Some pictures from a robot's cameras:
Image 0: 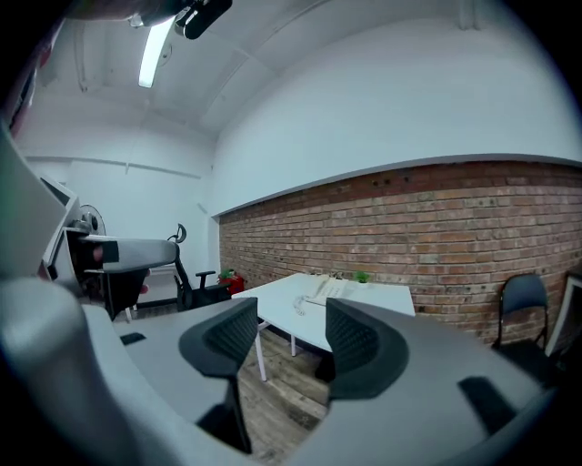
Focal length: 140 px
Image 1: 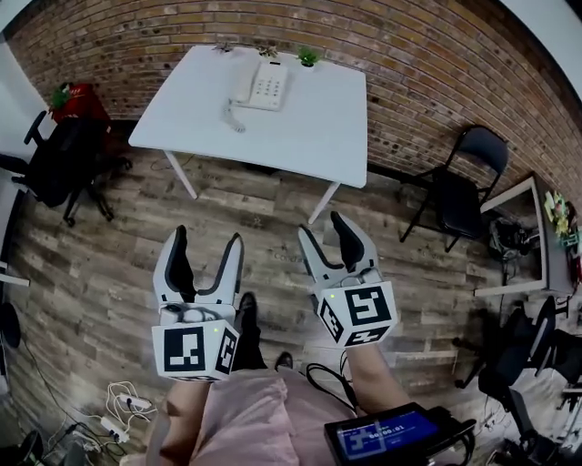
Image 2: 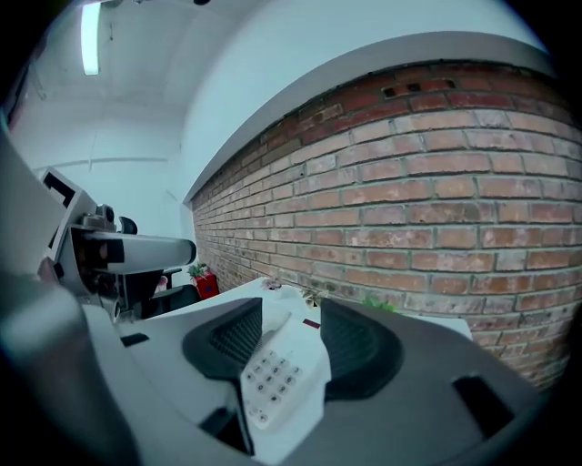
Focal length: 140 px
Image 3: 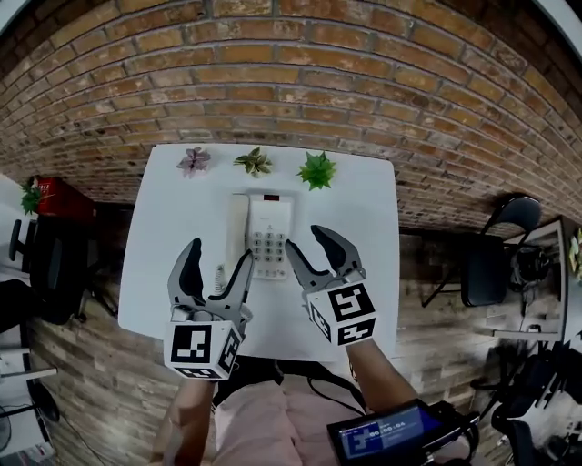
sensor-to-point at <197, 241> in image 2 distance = 170.9cm.
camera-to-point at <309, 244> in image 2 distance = 47.8cm.
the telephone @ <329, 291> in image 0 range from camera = 60.3cm.
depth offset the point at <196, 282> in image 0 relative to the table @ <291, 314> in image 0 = 135.1cm.
